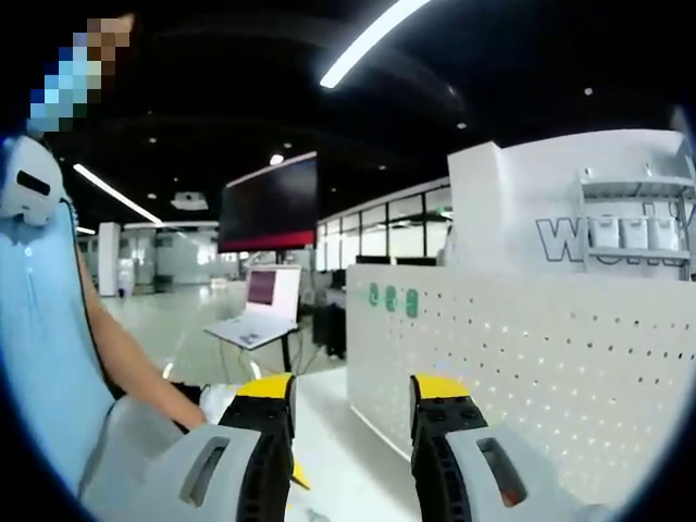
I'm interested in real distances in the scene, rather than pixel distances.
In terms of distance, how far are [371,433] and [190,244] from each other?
5526 mm

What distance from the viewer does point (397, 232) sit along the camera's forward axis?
14.964 ft

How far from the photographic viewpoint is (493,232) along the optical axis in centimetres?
221.7

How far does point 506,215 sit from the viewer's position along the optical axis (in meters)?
2.10

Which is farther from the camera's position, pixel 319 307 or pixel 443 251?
pixel 319 307

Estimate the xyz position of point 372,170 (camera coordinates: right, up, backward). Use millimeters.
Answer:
(335, 1632, -3549)

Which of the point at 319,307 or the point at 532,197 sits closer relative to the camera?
the point at 532,197

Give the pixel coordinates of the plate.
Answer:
(544, 348)

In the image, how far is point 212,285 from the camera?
4.49 metres

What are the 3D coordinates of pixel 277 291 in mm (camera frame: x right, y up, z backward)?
(-313, -97, -937)

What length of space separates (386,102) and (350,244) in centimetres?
390.8

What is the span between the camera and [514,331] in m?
0.20

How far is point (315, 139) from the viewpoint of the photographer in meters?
2.49

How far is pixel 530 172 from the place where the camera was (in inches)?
74.45

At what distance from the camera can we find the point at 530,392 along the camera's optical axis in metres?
0.17

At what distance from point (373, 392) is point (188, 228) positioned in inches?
220.42

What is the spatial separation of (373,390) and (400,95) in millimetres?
2363

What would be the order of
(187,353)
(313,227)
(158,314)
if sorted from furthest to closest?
(158,314) > (187,353) > (313,227)
